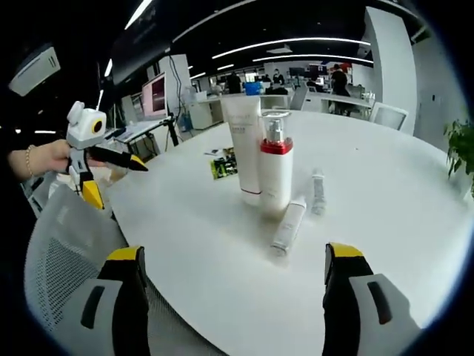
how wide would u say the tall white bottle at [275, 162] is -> About 4.5 centimetres
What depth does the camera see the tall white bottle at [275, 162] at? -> About 19.6 centimetres
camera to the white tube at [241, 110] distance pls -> About 20.6 centimetres
